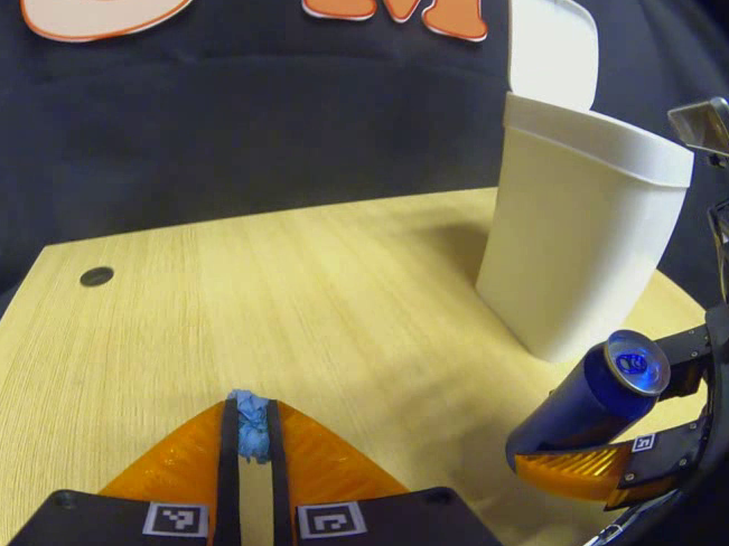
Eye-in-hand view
| range to the spot at (209, 403) | 31.9 cm. |
| distance camera to the table at (261, 312) | 43.8 cm. |
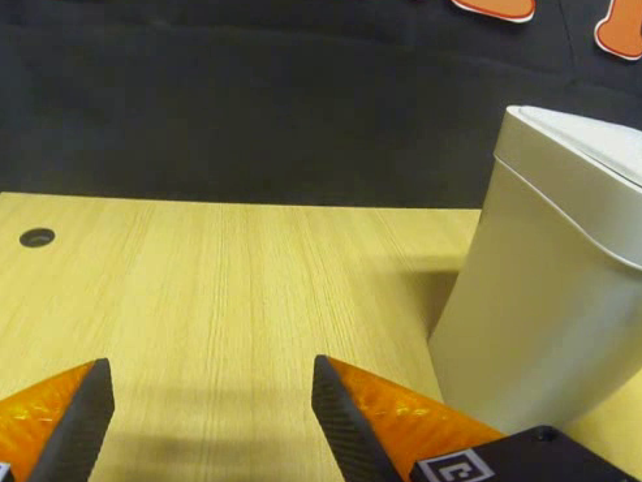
| range to the spot at (199, 262) | 56.6 cm. |
| distance camera to the pale wooden table at (181, 284) | 52.7 cm. |
